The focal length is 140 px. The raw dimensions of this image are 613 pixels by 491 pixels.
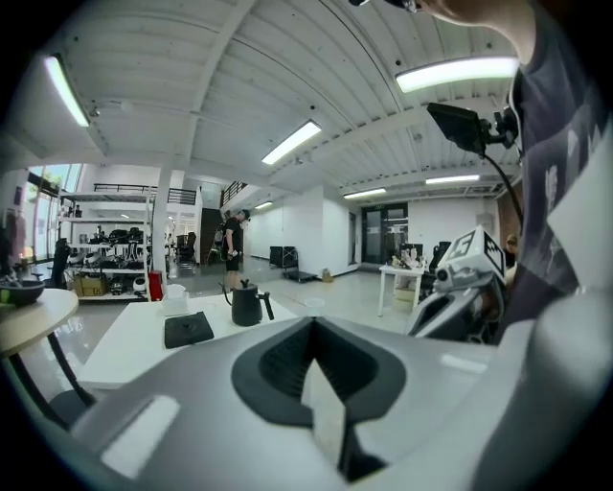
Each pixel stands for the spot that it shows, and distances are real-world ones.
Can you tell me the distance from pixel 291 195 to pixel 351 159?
254.9 cm

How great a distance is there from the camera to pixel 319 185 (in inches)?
159.25

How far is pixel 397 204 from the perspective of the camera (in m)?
4.802

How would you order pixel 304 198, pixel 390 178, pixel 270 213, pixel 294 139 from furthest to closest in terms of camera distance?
pixel 270 213
pixel 304 198
pixel 390 178
pixel 294 139

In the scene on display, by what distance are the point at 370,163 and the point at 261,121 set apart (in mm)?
2374

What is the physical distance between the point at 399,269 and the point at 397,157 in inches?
91.67

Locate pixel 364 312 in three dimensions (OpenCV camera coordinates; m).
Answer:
(0.902, 1.116, 2.217)

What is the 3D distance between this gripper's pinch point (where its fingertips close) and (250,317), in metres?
0.520

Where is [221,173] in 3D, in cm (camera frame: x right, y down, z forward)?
(-207.0, -169.3, 285.0)

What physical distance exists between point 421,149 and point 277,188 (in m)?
3.590

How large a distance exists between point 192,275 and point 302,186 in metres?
3.840

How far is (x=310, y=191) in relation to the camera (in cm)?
426.3

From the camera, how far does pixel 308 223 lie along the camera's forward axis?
4325 mm

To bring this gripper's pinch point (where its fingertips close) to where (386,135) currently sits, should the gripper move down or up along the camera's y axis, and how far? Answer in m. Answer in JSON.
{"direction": "up", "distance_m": 1.895}

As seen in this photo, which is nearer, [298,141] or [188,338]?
[188,338]

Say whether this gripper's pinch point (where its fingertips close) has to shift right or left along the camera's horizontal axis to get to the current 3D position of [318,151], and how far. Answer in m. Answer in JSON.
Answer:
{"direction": "right", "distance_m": 0.136}

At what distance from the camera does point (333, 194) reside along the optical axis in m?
4.339

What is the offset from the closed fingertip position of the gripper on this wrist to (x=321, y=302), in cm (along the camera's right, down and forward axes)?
(15.1, 79.0, 194.2)

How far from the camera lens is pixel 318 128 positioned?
144.4 centimetres

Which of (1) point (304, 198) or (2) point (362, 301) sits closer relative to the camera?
(2) point (362, 301)

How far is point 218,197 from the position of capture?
22.211 feet

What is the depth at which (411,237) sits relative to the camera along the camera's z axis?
450.3cm

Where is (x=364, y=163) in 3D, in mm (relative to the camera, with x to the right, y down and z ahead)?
(1211, -1853, 2890)

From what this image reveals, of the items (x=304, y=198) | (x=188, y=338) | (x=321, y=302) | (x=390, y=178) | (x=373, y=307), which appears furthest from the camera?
(x=304, y=198)

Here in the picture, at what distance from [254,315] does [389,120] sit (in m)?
2.632

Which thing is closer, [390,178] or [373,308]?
[373,308]

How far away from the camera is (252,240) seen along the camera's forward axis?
6446mm
